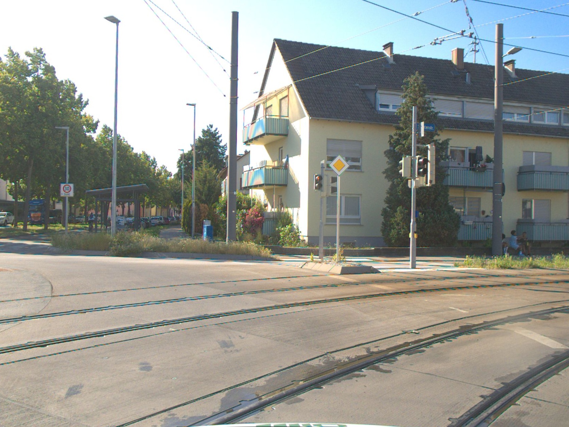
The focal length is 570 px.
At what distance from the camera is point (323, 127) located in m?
30.3

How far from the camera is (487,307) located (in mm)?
9810

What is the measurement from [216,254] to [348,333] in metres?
13.5

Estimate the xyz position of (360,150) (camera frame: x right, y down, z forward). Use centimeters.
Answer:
(411, -323, 3108)

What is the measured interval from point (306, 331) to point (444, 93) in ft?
91.9

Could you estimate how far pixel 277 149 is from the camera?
115 ft

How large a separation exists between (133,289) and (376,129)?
23025mm

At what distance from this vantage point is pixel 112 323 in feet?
24.9

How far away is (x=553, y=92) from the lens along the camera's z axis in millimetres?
39762

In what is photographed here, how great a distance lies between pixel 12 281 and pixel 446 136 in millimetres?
26926

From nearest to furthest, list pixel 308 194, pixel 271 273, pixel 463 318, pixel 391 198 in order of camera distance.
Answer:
1. pixel 463 318
2. pixel 271 273
3. pixel 391 198
4. pixel 308 194

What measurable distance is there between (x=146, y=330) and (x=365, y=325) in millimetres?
2967

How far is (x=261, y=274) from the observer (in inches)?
535

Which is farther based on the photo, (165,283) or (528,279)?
(528,279)

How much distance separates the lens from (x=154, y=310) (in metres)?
8.54

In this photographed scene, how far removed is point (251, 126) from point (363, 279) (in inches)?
913

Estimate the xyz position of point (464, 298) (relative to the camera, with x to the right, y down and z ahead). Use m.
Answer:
(3.39, 1.51, 10.87)

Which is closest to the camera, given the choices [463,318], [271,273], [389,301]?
[463,318]

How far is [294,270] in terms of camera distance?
1469cm

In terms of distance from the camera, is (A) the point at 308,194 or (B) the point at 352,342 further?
(A) the point at 308,194

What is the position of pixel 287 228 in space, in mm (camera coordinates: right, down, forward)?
(163, 670, 26908)

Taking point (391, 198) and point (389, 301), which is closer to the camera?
point (389, 301)

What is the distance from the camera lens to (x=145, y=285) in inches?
434
